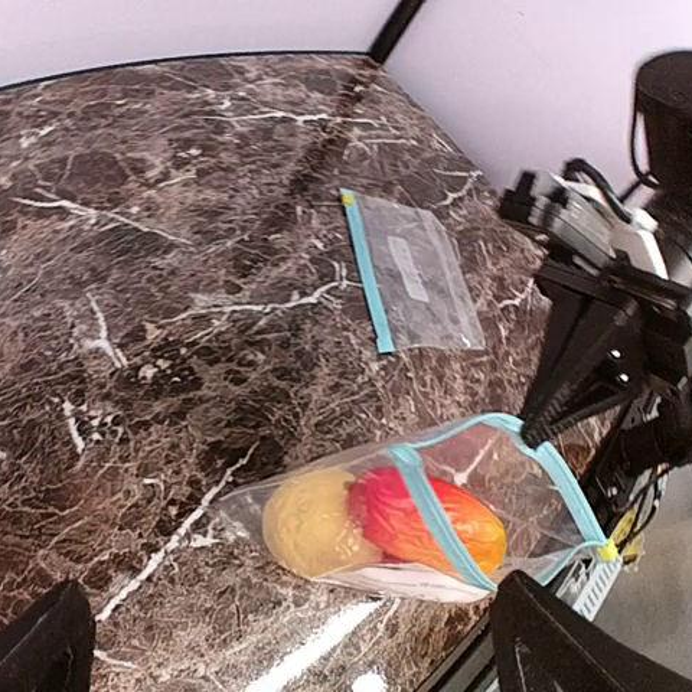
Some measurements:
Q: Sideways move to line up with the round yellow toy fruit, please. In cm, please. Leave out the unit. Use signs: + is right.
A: 1.4
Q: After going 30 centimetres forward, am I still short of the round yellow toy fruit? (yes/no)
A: no
